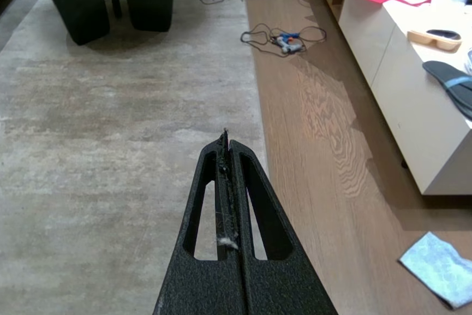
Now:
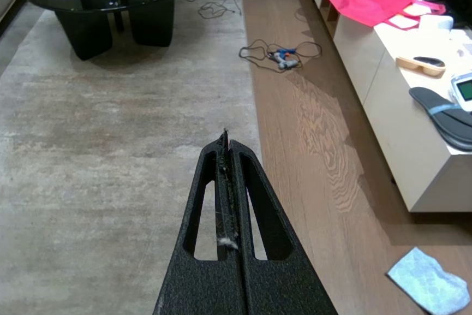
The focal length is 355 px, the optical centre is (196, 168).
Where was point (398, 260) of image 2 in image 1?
[410, 245]
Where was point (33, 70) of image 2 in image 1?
[27, 55]
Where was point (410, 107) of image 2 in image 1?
[423, 82]
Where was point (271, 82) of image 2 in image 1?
[274, 66]
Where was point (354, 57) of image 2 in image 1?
[361, 39]
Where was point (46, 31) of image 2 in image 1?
[41, 17]
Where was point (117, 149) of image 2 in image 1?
[113, 133]
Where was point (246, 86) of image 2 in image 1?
[248, 70]
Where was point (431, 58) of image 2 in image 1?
[446, 31]
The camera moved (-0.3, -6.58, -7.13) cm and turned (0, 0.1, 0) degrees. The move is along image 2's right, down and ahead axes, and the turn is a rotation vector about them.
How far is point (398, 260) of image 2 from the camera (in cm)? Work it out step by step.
Same point in image 1: (410, 245)
Lens distortion: small
Corrected for the turn = (410, 245) rotated by (0, -0.1, 0) degrees = (409, 245)
Shift in y = 245 - 260 = -15 px
Pixels from centre = 245 - 168 = 77 px
Depth = (focal length · move down - pixels from centre · move ahead) / shift = (355 · (-6.58) - 77 · (-7.13)) / (-15) = (-2335.9 - (-549.01)) / (-15) = -1786.89 / (-15) = 119.1 cm
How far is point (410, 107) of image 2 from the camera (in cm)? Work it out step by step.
Same point in image 1: (423, 82)
Lens distortion: small
Corrected for the turn = (423, 82) rotated by (0, -0.1, 0) degrees = (422, 82)
Shift in y = 82 - 107 = -25 px
Pixels from centre = 82 - 168 = -86 px
Depth = (focal length · move down - pixels from centre · move ahead) / shift = (355 · (-6.58) - (-86) · (-7.13)) / (-25) = (-2335.9 - 613.18) / (-25) = -2949.08 / (-25) = 118.0 cm
